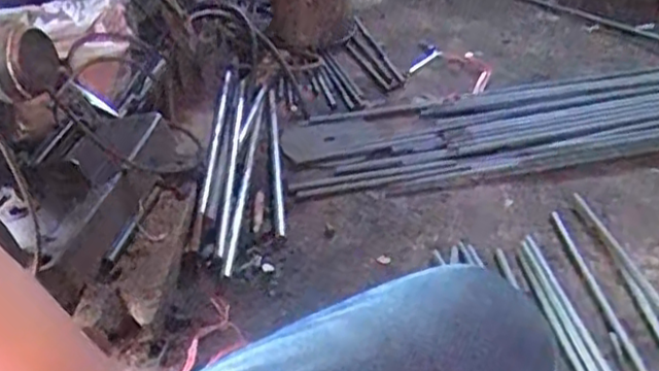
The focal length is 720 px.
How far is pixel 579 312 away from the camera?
1072mm

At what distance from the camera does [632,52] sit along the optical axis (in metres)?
1.66

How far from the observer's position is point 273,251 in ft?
4.03

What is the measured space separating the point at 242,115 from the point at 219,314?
0.64m

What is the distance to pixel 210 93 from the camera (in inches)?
65.23

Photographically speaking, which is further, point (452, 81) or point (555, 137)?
point (452, 81)

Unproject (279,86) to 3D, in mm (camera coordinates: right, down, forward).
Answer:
(-124, -245, 1778)

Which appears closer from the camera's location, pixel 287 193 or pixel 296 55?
pixel 287 193

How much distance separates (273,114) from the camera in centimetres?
168.9

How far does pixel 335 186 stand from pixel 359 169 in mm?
87

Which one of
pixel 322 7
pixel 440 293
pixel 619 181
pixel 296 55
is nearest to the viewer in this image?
pixel 440 293

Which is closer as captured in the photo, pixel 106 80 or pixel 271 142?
pixel 271 142

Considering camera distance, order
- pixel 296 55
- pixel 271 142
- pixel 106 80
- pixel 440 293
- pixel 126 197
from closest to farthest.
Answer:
pixel 440 293 < pixel 126 197 < pixel 271 142 < pixel 106 80 < pixel 296 55

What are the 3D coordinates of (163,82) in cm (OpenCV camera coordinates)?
(-38.5, -23.7, 165.8)

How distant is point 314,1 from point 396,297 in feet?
6.22

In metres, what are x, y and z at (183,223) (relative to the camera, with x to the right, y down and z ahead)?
(-0.255, 0.066, 1.247)

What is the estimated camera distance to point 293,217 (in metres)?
1.31

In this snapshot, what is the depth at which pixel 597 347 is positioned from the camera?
982 millimetres

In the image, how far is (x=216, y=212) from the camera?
1332 mm

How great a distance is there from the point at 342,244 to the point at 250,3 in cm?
126.3

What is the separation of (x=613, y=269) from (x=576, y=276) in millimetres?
58

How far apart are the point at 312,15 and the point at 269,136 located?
2.432 ft

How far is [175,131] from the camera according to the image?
1.45 metres
